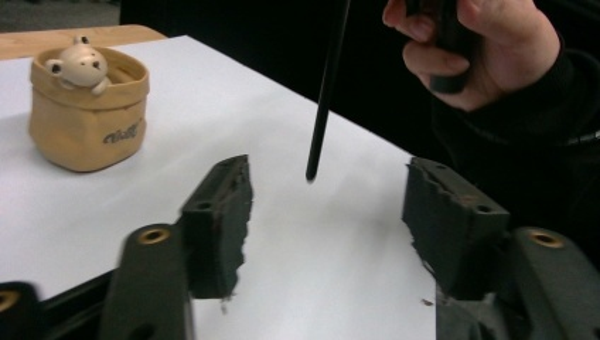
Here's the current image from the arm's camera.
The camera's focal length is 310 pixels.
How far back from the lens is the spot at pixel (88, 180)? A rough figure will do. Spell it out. ten inches
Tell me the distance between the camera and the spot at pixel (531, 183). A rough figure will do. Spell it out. ten inches
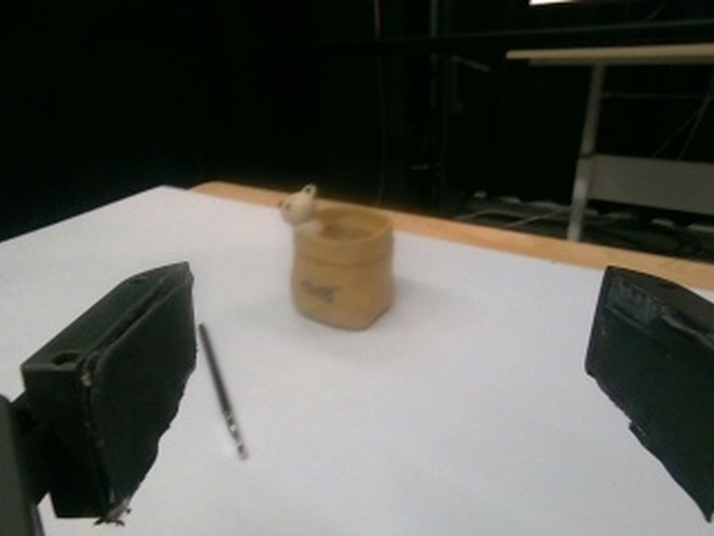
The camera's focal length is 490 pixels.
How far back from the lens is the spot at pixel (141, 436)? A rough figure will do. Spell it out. three inches
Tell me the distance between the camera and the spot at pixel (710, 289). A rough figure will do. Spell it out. seventeen inches
